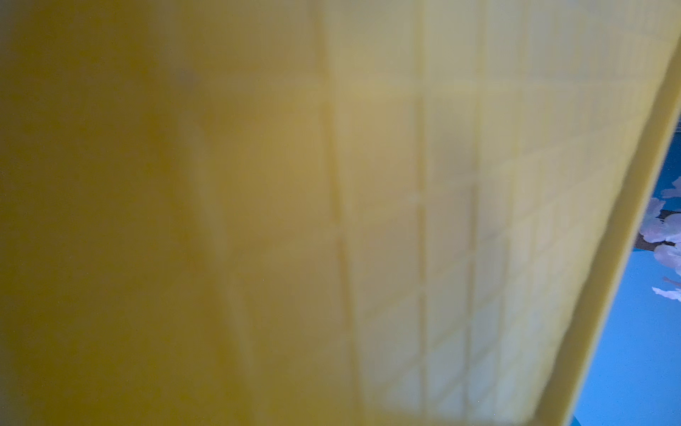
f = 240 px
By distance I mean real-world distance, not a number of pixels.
Input: Compute the norm of the vector from the point at (577, 179) to the point at (365, 371). Roughly is fine.
Output: 0.08 m.
Input: The point at (330, 412) vs the point at (577, 179), which is nearer the lens?
Output: The point at (330, 412).
Input: What's the camera's distance to the point at (362, 384)? Roughly is fine.
Output: 0.05 m.
Input: Tell me the distance from the viewpoint to the point at (353, 394). Roughly is fine.
Output: 0.05 m.
Input: How far off is the point at (365, 371) from whoever took this picture? Roughly is fine.
Output: 0.05 m.
